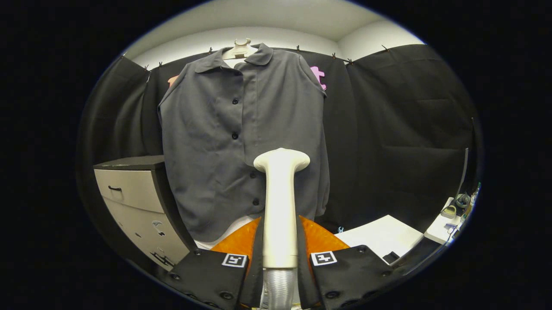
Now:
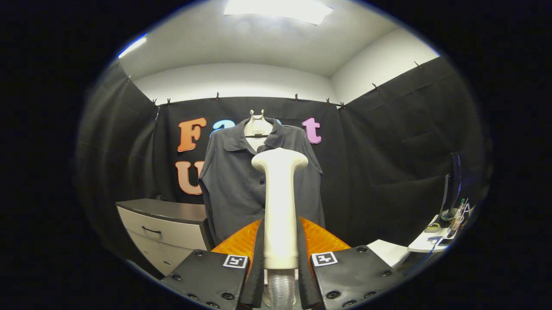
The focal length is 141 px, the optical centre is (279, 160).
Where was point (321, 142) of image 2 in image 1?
[326, 91]
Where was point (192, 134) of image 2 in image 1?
hidden
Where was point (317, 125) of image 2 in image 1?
[321, 73]
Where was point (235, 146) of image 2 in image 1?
[207, 66]
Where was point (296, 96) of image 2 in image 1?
[297, 47]
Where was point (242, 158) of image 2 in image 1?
[214, 77]
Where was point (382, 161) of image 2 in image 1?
[395, 119]
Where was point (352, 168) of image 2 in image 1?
[360, 125]
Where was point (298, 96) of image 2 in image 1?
[299, 47]
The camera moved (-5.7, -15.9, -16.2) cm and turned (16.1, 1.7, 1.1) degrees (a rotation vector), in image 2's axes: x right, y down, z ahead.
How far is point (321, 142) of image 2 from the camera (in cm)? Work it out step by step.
Same point in image 1: (326, 91)
Lens distortion: too large to triangulate
Depth ≈ 141.1 cm
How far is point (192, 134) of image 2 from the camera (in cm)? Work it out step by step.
Same point in image 1: hidden, so can't triangulate
Depth ≈ 105.9 cm
